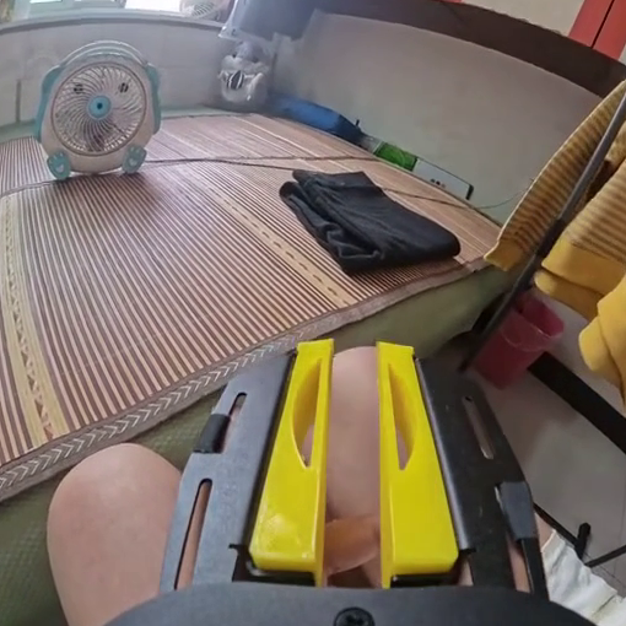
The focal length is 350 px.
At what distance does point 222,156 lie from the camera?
1183 mm

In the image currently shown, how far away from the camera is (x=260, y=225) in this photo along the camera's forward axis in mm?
815

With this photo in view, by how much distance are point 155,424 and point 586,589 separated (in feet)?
1.855

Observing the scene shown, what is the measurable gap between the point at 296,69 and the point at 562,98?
1.708m

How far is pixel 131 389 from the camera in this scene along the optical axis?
0.414m

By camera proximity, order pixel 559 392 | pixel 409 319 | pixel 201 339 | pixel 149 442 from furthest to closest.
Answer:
pixel 559 392, pixel 409 319, pixel 201 339, pixel 149 442

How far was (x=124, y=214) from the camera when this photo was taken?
2.412 ft

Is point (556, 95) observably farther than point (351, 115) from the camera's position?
No

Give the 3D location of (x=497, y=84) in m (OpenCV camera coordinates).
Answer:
(0.871, -1.196, 1.388)

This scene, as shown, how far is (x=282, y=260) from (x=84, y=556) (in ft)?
1.987

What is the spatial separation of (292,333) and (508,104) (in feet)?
5.530

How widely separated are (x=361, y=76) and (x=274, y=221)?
64.69 inches

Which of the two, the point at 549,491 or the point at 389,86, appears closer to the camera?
the point at 549,491

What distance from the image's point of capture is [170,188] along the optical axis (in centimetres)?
88.9

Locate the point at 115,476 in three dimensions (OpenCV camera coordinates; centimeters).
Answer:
(-17.7, 13.4, 25.5)

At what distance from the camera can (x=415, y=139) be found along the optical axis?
179.5 centimetres

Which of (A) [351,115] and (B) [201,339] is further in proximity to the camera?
(A) [351,115]

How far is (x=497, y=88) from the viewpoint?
1399 mm

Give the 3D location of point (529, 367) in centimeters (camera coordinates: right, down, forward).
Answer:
(124.3, 28.9, 171.7)

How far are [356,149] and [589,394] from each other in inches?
73.58

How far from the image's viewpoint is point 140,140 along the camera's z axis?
0.900 m

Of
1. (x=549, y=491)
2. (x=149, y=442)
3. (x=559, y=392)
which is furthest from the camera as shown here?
(x=559, y=392)

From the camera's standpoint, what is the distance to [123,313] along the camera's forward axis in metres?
0.505
